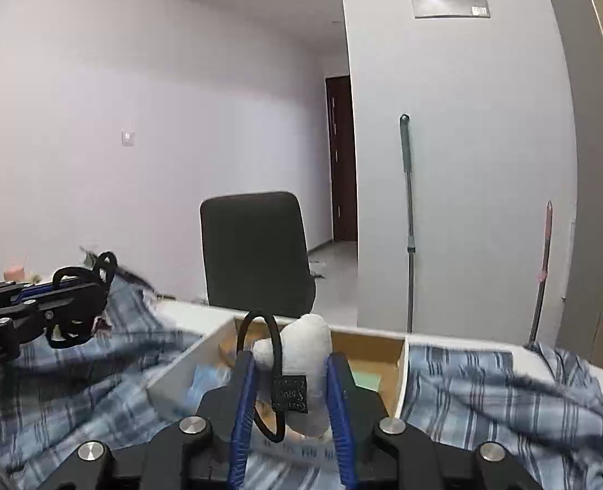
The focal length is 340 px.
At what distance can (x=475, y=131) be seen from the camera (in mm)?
1161

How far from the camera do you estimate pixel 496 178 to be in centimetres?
115.7

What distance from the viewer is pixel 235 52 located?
2.522 metres

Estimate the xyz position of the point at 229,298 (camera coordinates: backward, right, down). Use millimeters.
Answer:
(-1228, -268, 198)

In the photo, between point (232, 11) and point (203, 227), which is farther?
point (232, 11)

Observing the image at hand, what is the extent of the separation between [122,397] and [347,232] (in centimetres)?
415.8

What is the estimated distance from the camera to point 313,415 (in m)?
0.113

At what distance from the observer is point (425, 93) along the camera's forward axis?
4.009ft

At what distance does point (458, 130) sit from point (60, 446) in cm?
145.7

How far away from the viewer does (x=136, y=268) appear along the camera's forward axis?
189.1 centimetres

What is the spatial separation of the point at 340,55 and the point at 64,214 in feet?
12.197

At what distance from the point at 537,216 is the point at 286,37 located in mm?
3155

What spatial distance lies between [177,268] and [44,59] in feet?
5.269

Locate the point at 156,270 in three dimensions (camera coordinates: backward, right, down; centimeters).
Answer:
(-203.0, -92.7, 15.0)

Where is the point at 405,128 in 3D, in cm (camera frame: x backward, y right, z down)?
(-128.1, 42.4, -47.9)

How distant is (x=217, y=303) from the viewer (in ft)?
4.161

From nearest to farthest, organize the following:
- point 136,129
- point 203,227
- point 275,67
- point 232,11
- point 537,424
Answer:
1. point 537,424
2. point 203,227
3. point 136,129
4. point 232,11
5. point 275,67

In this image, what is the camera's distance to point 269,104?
3.038 m

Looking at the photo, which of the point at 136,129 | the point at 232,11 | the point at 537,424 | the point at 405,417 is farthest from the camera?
the point at 232,11

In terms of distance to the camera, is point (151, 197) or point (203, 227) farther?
point (151, 197)

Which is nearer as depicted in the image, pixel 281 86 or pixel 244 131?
pixel 244 131

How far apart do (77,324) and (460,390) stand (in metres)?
0.361

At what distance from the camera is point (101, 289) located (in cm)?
17.1
